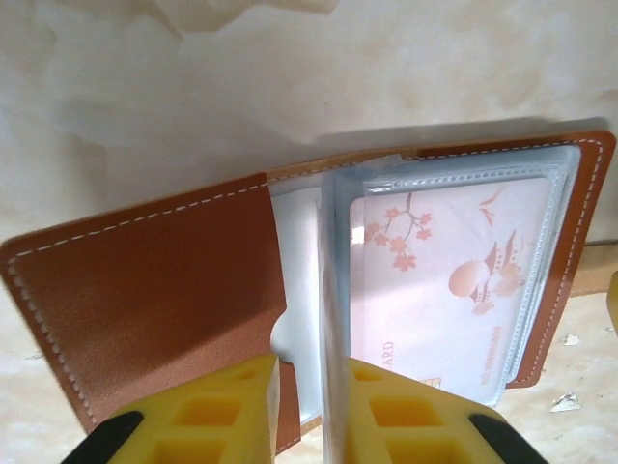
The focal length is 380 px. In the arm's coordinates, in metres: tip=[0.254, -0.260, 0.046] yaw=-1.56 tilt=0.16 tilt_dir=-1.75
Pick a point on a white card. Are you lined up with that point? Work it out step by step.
White card: at (299, 272)
Spot straight below the gripper: (295, 325)
Offset right in the image: about 0.001 m
Offset up in the image: about 0.016 m
Image right, in the arm's axes = (cos(yaw), sin(yaw)) = (cos(-1.56), sin(-1.56)) = (0.011, -1.000)
Image up, in the arm's axes = (-sin(yaw), cos(yaw)) = (1.000, 0.011)
Move = offset right * image right + offset up * image up = 0.001 * (0.011, -1.000) + 0.016 * (1.000, 0.011) = (0.016, -0.001) m
Target = tip + move = (0.254, -0.260) + (0.016, -0.001) = (0.270, -0.261) m
Distance to move = sqrt(0.016^2 + (-0.001)^2) = 0.016 m
Lined up (within 0.02 m)? 0.016 < 0.02, so yes
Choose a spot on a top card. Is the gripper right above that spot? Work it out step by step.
Top card: at (454, 280)
Spot straight below the gripper: (295, 325)
Offset right in the image: about 0.045 m
Offset up in the image: about 0.013 m
Image right, in the arm's axes = (cos(yaw), sin(yaw)) = (cos(-1.56), sin(-1.56)) = (0.011, -1.000)
Image up, in the arm's axes = (-sin(yaw), cos(yaw)) = (1.000, 0.011)
Move = offset right * image right + offset up * image up = 0.045 * (0.011, -1.000) + 0.013 * (1.000, 0.011) = (0.013, -0.045) m
Target = tip + move = (0.254, -0.260) + (0.013, -0.045) = (0.267, -0.305) m
Distance to move = sqrt(0.013^2 + (-0.045)^2) = 0.047 m
Lined up (within 0.02 m)? 0.047 >= 0.02, so no
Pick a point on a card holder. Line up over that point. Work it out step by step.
Card holder: at (145, 291)
Spot straight below the gripper: (295, 325)
Offset right in the image: about -0.034 m
Offset up in the image: about 0.026 m
Image right, in the arm's axes = (cos(yaw), sin(yaw)) = (cos(-1.56), sin(-1.56)) = (0.011, -1.000)
Image up, in the arm's axes = (-sin(yaw), cos(yaw)) = (1.000, 0.011)
Move = offset right * image right + offset up * image up = -0.034 * (0.011, -1.000) + 0.026 * (1.000, 0.011) = (0.026, 0.034) m
Target = tip + move = (0.254, -0.260) + (0.026, 0.034) = (0.280, -0.226) m
Distance to move = sqrt(0.026^2 + 0.034^2) = 0.043 m
Lined up already (within 0.02 m)? 0.043 >= 0.02, so no
